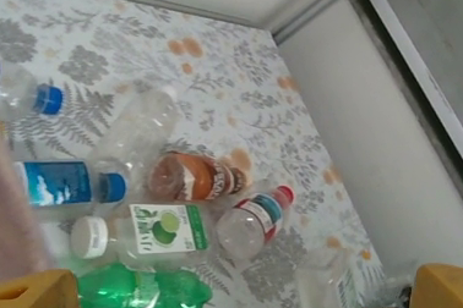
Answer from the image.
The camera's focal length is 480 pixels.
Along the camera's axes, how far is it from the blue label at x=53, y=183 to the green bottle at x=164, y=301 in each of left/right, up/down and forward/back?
0.095 meters to the right; 0.110 meters down; 0.018 meters forward
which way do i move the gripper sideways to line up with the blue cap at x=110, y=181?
left
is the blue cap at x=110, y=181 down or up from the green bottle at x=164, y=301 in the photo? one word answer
up
